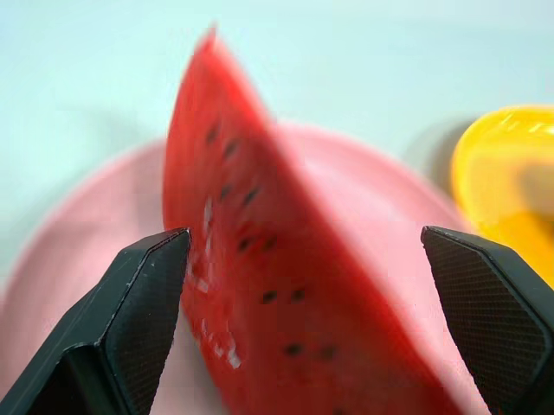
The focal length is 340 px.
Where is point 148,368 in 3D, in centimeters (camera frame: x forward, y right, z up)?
(7.0, -2.7, -3.3)

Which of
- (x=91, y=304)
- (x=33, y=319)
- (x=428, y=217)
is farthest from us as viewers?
(x=428, y=217)

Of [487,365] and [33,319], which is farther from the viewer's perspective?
[33,319]

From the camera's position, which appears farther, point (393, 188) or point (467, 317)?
point (393, 188)

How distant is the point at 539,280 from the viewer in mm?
68

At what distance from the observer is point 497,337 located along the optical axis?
0.228 ft

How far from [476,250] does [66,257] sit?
0.138 metres

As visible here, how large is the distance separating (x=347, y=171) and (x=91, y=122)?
15.0cm

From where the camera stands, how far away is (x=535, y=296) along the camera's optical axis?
6.4cm

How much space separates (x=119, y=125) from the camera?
0.197m

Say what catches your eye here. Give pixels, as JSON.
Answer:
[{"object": "wedge", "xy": [259, 284]}]

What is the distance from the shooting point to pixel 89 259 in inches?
5.33

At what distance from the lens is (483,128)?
0.756 ft

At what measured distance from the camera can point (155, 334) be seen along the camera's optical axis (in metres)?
0.075

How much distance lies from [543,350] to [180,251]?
81 millimetres

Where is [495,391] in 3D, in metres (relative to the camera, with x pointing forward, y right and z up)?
(0.070, 0.046, -0.038)

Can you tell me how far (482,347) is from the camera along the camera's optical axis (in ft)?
0.244
